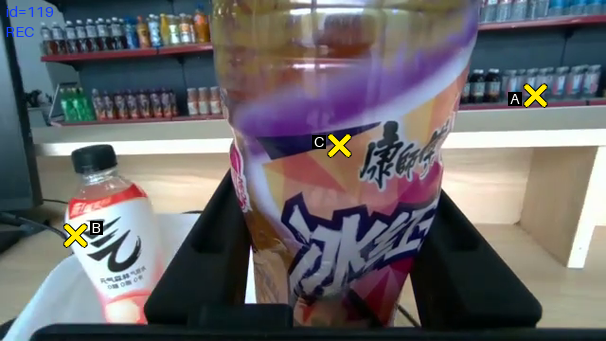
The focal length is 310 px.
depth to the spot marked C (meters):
0.064
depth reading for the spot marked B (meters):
0.226
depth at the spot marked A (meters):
1.526
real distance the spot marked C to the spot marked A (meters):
1.889
